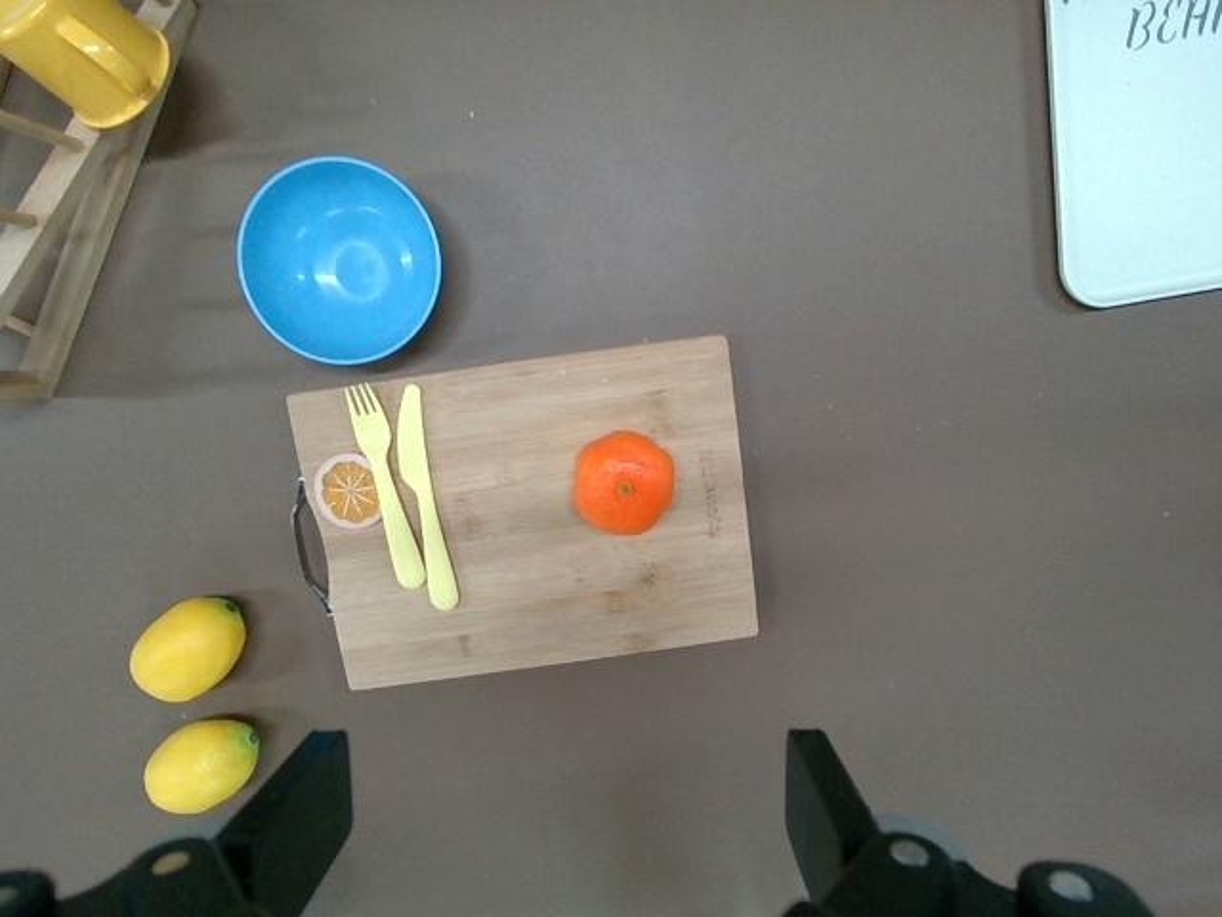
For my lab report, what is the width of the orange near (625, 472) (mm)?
68 millimetres

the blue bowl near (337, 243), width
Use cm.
13.2 centimetres

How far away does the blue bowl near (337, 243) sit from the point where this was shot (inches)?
20.7 inches

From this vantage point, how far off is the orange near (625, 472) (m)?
0.504 metres

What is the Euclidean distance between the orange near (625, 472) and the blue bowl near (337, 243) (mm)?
263 millimetres

